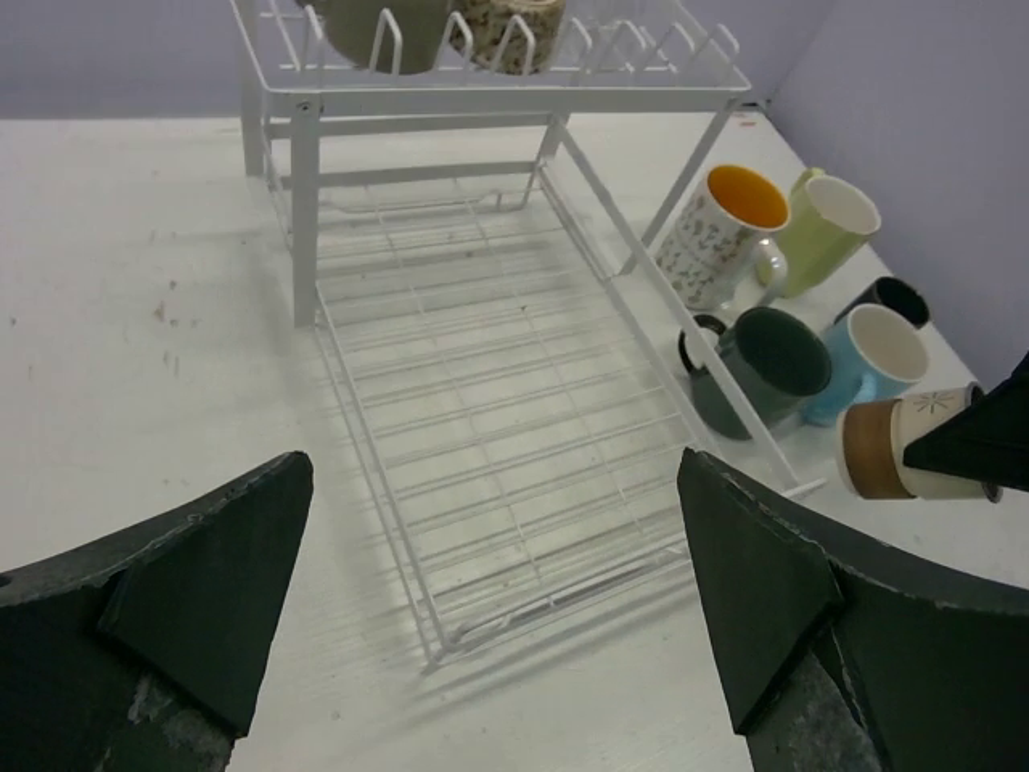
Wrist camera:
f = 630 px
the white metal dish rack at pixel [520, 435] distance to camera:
0.51 meters.
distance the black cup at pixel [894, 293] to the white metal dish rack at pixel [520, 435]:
0.42 meters.
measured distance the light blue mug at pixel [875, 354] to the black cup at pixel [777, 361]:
0.09 meters.
